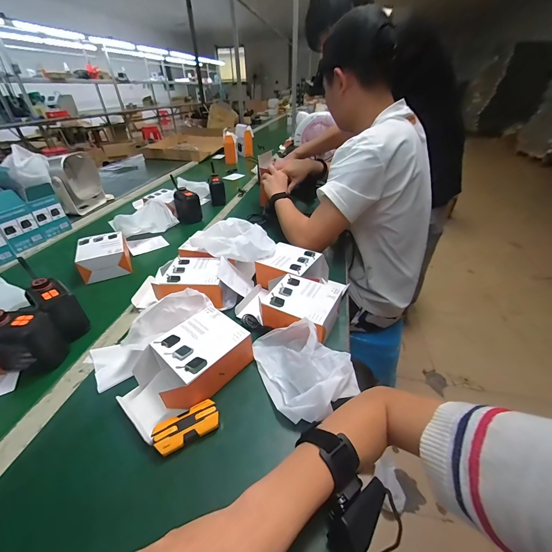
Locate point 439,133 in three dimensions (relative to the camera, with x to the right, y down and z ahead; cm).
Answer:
(72.6, -63.3, 119.5)

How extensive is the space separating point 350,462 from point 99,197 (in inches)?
47.13

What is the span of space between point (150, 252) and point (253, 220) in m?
0.32

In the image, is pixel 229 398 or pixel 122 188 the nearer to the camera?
pixel 229 398

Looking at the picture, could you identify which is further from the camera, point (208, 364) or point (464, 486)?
point (208, 364)

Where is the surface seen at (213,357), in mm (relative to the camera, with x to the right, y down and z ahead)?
(-85, 111, 364)

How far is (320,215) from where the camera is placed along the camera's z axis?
0.67 meters

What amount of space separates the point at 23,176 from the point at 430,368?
171.5 centimetres

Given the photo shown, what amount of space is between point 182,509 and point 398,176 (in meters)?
0.71

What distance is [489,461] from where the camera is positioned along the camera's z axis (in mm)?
182

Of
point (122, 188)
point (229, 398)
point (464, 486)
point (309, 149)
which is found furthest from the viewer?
point (122, 188)

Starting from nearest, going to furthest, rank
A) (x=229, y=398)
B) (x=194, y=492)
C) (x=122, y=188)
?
(x=194, y=492)
(x=229, y=398)
(x=122, y=188)

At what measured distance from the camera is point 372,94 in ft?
2.17

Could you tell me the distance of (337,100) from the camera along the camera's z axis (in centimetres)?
70.0

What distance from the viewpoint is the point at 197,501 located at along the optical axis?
0.966ft

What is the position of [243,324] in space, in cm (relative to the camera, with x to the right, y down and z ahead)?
(-5.9, 8.8, 48.8)

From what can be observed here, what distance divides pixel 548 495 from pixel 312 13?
4.422ft

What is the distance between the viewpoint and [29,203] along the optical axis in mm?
732

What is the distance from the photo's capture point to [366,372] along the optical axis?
2.926 feet

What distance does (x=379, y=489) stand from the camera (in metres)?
0.28

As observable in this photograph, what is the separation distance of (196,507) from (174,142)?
2.22 metres

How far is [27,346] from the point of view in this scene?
397 millimetres

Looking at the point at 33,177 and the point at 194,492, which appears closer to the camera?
the point at 194,492
